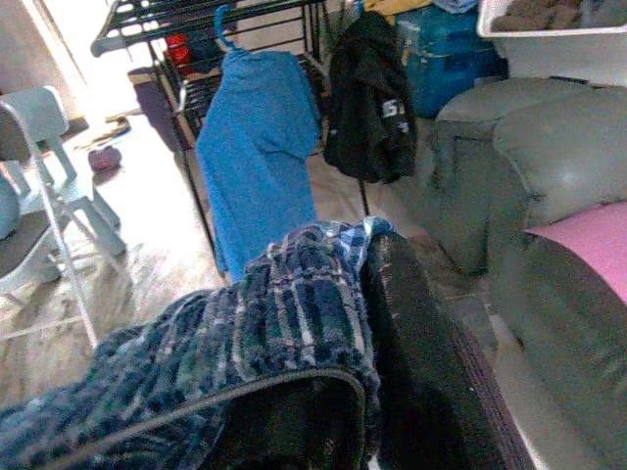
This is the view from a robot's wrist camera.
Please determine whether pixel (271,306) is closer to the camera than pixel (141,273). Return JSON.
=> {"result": true}
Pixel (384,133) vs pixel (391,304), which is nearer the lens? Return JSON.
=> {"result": "pixel (391,304)"}
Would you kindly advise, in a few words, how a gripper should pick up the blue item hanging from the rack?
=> Lift it gently by its hanger.
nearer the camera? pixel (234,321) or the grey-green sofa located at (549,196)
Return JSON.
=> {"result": "pixel (234,321)"}
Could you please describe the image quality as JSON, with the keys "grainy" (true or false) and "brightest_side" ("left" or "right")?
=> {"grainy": true, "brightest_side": "left"}
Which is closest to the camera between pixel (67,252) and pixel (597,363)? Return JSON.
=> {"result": "pixel (597,363)"}
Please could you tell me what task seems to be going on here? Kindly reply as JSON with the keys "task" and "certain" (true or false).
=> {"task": "hanging or sorting laundry", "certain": false}
